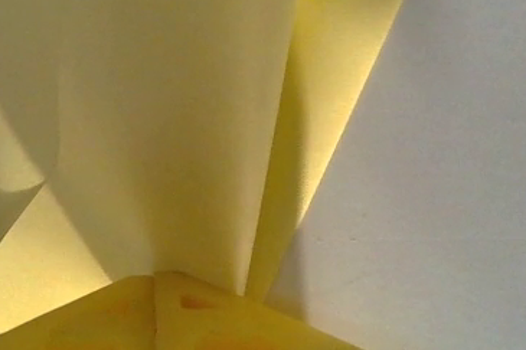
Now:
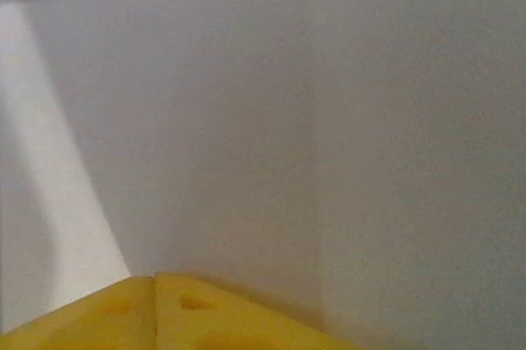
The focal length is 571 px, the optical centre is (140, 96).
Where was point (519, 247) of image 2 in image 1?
out of view
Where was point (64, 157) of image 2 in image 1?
out of view
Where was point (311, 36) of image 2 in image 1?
out of view
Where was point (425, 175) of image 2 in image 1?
out of view
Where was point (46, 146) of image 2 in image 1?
out of view
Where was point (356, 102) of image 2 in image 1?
out of view
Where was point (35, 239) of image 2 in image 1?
out of view
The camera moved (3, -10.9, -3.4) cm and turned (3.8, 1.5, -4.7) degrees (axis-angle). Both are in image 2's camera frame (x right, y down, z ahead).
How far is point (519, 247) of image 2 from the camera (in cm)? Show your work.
Match in image 1: out of view, so can't triangulate
Depth ≈ 6.6 cm
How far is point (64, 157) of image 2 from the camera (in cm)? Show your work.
Match in image 1: out of view, so can't triangulate
Depth ≈ 10.9 cm
